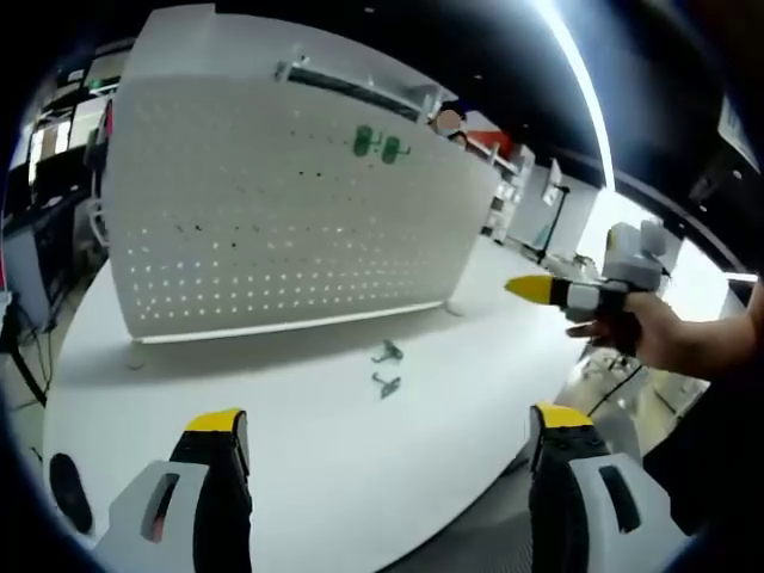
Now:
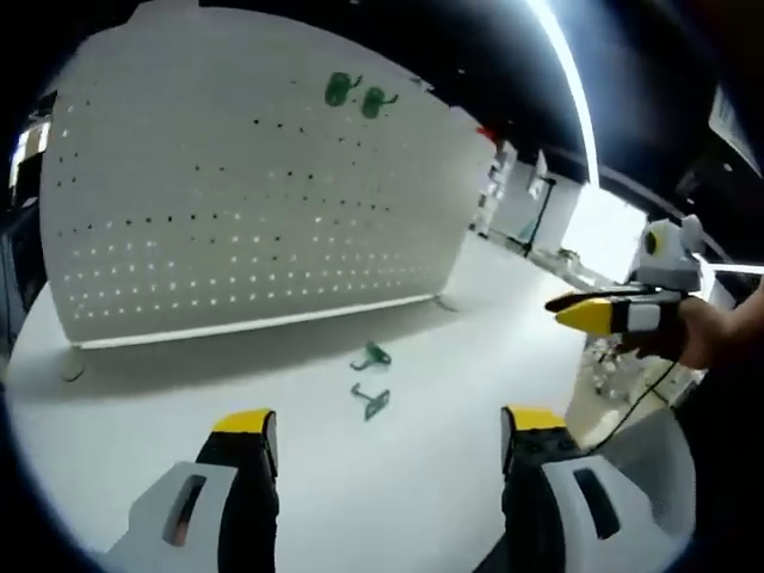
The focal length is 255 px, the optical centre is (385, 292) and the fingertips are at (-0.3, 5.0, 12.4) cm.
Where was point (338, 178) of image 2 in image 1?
[359, 212]
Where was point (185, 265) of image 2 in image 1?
[226, 280]
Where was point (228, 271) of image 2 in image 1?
[263, 286]
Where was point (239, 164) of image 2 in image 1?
[271, 196]
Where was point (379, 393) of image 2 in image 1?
[392, 383]
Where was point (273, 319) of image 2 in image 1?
[299, 322]
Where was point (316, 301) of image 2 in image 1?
[336, 308]
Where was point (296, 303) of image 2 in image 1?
[318, 310]
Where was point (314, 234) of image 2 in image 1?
[336, 256]
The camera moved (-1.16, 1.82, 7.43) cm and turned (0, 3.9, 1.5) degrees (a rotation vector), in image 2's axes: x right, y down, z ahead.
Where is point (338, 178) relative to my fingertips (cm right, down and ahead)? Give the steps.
Match in image 1: (359, 212)
Lens distortion: too large to triangulate
Estimated depth: about 28.3 cm
Right of the camera: about -5.8 cm
Down from the camera: about -13.8 cm
Offset = (right, down, depth) - fingertips = (-5.8, -13.8, 28.3) - (-0.3, 5.0, 12.4) = (-5.5, -18.8, 15.9) cm
Between the fingers? no
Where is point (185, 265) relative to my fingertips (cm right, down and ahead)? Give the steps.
Match in image 1: (226, 280)
Lens distortion: too large to triangulate
Estimated depth: about 21.3 cm
Right of the camera: about -21.9 cm
Down from the camera: about -2.9 cm
Offset = (right, down, depth) - fingertips = (-21.9, -2.9, 21.3) - (-0.3, 5.0, 12.4) = (-21.6, -7.9, 8.9) cm
Between the fingers? no
